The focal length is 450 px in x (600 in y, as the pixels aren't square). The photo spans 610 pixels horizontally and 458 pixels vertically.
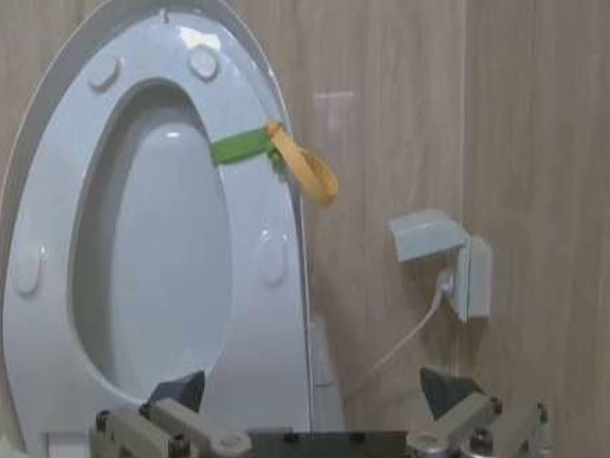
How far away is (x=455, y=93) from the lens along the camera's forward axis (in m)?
0.840

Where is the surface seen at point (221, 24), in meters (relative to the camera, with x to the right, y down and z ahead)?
(-0.107, -0.197, 0.576)

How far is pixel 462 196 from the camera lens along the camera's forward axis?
2.793ft

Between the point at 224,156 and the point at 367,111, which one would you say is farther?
the point at 367,111

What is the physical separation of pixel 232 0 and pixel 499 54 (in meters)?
0.465

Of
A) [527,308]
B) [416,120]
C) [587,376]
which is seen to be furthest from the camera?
[416,120]

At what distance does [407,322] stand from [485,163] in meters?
0.277

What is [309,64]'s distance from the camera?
840 mm

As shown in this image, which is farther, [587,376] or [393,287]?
[393,287]

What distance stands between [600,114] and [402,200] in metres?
0.431

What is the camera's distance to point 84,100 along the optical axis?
0.560 meters

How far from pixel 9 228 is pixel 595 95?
2.196ft

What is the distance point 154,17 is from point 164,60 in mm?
56

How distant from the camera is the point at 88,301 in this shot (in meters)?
0.557

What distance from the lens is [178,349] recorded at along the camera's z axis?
587 millimetres

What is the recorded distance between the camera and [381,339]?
0.882m

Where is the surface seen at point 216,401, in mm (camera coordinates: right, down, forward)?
(-106, 154, 523)

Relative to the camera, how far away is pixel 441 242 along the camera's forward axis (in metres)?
0.734

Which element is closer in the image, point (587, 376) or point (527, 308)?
point (587, 376)

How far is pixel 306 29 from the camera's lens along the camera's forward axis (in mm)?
832

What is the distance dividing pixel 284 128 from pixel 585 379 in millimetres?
387

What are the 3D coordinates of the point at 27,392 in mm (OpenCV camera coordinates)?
(-344, 151, 536)

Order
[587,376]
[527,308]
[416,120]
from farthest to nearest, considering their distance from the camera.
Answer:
1. [416,120]
2. [527,308]
3. [587,376]
